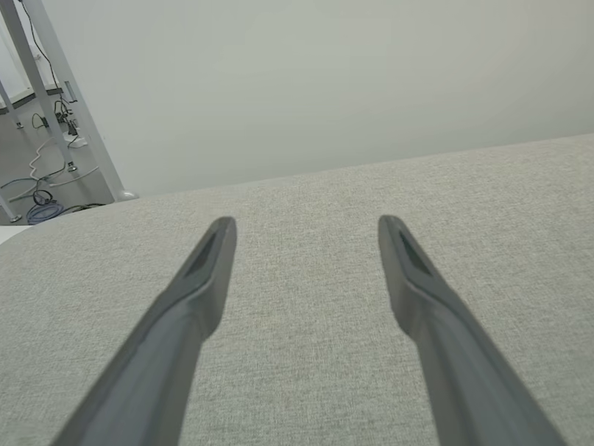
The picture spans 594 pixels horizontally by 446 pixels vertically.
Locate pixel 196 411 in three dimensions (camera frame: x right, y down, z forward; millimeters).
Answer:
(-53, 100, 191)

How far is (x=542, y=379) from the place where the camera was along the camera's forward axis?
179 millimetres

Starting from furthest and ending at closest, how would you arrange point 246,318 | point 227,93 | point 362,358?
1. point 227,93
2. point 246,318
3. point 362,358

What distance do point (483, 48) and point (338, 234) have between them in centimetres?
43.5

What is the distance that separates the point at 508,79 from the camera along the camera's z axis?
55.1cm

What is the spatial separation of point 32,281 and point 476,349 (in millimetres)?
361

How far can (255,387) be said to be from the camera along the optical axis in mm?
198

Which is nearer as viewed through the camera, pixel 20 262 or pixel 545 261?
pixel 545 261

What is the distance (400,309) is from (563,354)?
0.519 feet

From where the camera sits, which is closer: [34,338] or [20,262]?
[34,338]

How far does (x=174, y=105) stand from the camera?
0.580 meters

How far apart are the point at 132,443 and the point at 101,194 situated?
1.416 meters

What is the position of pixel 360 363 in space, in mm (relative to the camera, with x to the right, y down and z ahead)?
(35, 76, 200)

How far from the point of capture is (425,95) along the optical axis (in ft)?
1.858

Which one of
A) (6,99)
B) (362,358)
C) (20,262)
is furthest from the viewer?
(6,99)

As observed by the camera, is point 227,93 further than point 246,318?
Yes

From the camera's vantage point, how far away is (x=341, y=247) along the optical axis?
275 millimetres

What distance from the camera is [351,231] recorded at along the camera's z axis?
0.290 metres

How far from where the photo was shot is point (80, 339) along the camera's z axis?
242 mm

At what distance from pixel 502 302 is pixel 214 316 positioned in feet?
0.644

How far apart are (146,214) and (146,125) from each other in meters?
0.295

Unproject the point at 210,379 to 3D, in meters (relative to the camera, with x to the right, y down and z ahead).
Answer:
(-0.049, 0.088, 0.205)

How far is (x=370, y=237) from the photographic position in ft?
0.921
